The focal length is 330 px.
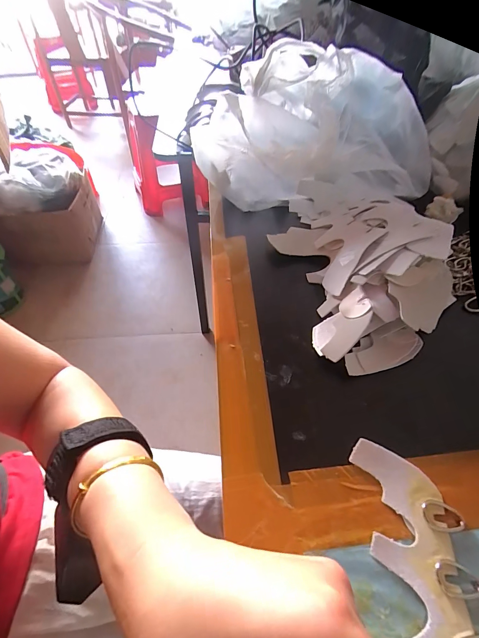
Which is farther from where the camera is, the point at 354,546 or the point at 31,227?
the point at 31,227

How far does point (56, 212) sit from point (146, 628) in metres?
1.486

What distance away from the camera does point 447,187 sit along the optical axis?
0.464 metres

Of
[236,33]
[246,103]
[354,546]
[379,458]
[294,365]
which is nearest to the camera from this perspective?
[354,546]

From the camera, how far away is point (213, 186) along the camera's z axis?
1.722 ft

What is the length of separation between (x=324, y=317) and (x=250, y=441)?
0.151m

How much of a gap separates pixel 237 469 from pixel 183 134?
650 mm

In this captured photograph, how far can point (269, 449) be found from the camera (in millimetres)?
264

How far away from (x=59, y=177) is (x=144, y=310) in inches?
24.71

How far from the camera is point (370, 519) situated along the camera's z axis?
0.230 m

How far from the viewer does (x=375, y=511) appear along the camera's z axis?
0.768 ft

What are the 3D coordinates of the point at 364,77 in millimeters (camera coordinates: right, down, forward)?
(161, -311, 420)

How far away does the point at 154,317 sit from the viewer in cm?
130.5

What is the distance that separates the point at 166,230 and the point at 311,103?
146.9cm

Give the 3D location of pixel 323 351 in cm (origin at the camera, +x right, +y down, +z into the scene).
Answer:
(8.1, 3.1, 31.2)

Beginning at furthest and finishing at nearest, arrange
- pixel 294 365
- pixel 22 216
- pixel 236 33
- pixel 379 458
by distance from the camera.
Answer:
pixel 22 216
pixel 236 33
pixel 294 365
pixel 379 458

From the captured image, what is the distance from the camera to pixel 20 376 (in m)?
0.242

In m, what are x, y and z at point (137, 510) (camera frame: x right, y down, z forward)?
(-0.053, 0.100, 0.170)

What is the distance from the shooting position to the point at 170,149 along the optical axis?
0.651 meters

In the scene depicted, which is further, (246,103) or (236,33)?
(236,33)

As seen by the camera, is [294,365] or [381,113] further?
[381,113]

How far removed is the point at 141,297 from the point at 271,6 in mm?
1113

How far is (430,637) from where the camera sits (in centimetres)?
18.9
